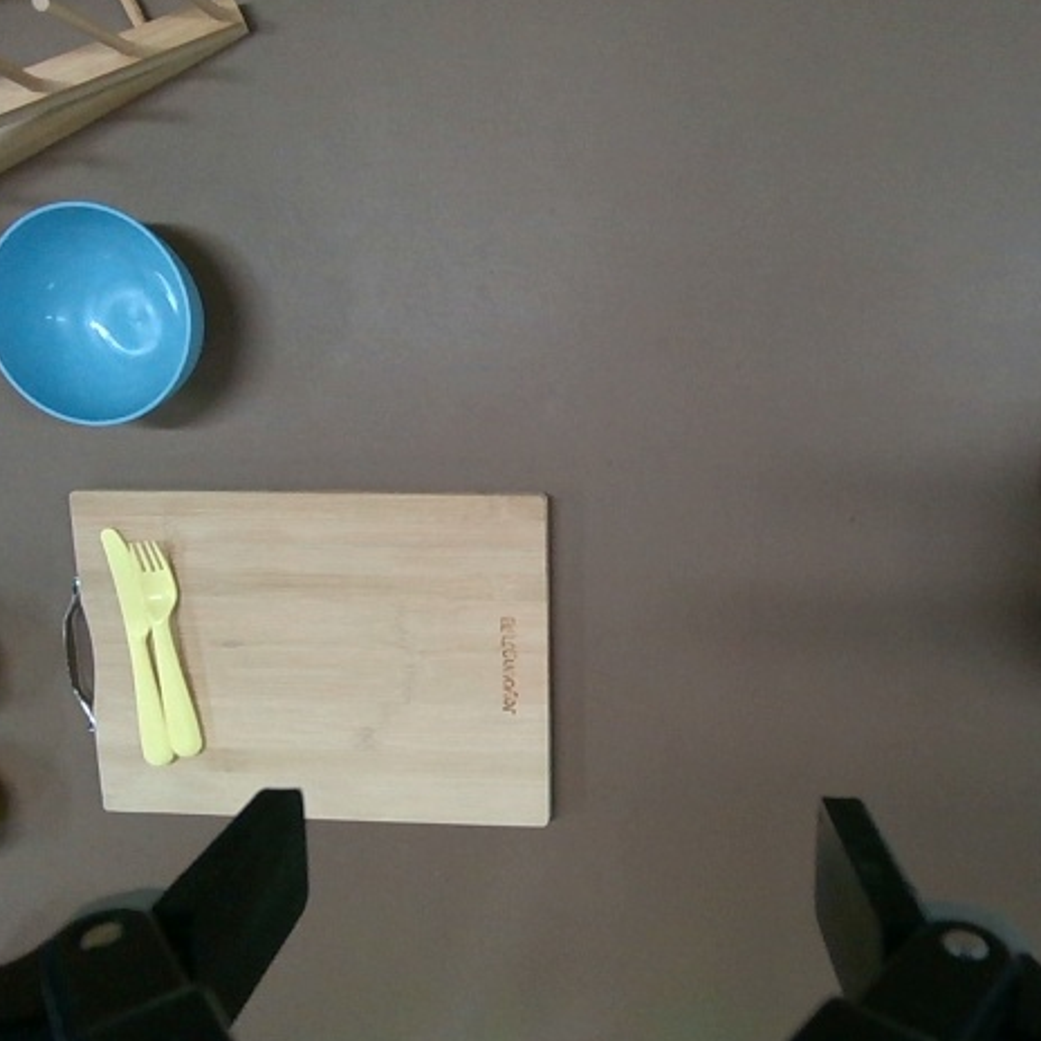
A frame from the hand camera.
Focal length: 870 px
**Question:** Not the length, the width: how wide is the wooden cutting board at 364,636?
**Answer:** Approx. 32.2 cm

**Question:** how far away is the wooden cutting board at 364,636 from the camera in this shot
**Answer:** Approx. 59.9 cm

